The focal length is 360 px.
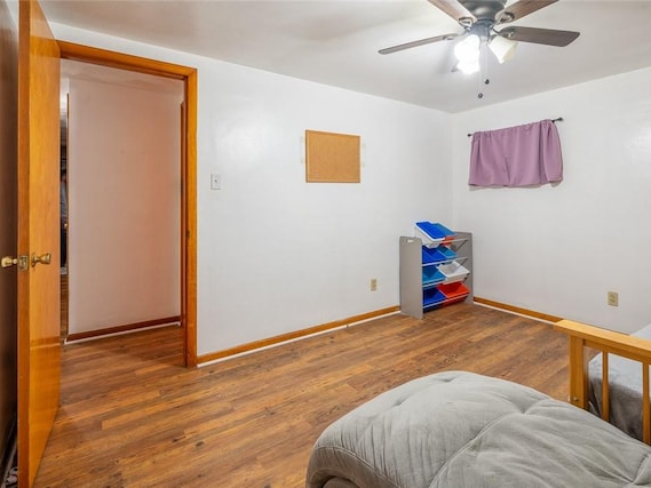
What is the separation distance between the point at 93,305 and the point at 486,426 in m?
3.31

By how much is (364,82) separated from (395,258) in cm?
170

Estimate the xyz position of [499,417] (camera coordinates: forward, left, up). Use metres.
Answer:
(1.02, -0.50, -0.49)

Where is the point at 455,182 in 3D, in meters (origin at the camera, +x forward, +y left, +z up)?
(4.24, -1.54, 0.73)

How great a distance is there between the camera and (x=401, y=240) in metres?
3.73

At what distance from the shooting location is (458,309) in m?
3.89

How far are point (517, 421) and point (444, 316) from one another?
275 centimetres

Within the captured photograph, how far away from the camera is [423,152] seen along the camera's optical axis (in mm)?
3934

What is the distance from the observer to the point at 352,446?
1043mm

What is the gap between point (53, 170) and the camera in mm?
1867

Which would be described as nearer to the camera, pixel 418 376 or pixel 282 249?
pixel 418 376

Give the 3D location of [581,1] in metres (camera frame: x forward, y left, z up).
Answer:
(1.81, -1.30, 1.23)

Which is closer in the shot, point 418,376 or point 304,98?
point 418,376

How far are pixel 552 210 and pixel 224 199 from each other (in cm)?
296

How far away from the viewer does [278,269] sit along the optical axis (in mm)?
2989

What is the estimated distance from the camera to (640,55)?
2.51 meters

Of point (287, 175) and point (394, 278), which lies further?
point (394, 278)

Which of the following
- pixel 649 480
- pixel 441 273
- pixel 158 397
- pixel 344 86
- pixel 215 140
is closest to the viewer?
pixel 649 480

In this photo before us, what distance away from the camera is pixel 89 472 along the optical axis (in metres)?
1.60

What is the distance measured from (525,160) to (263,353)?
3020mm

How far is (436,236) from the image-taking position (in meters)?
3.71

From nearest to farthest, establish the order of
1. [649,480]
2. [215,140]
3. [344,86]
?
[649,480] < [215,140] < [344,86]

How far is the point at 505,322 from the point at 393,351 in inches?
52.6
